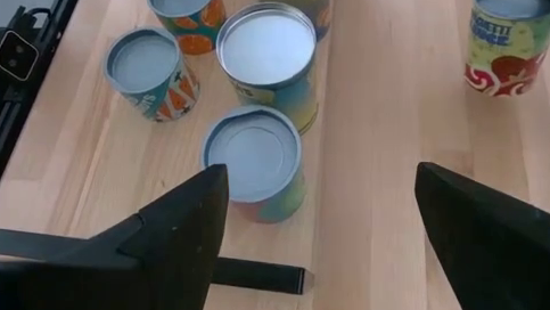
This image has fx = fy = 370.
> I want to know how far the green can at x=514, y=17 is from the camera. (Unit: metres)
I'd say 0.279 metres.
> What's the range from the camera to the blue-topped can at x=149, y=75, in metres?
Roughly 0.300 metres from the viewpoint.
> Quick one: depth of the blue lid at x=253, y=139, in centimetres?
Somewhere near 24.0 centimetres.
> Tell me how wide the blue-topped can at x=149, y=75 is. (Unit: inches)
Just about 2.2 inches.
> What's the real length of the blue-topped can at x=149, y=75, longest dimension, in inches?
Estimated 3.3 inches.
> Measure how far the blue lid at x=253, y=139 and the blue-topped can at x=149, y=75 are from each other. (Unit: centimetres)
approx 12.0 centimetres
